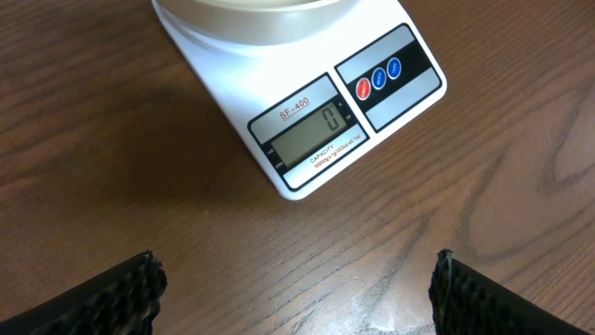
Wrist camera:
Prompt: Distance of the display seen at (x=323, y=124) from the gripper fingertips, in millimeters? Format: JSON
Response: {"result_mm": 128}

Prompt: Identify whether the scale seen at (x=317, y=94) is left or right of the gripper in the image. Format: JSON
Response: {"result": "right"}

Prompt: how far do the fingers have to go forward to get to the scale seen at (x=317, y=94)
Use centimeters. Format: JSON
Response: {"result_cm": 13.6}

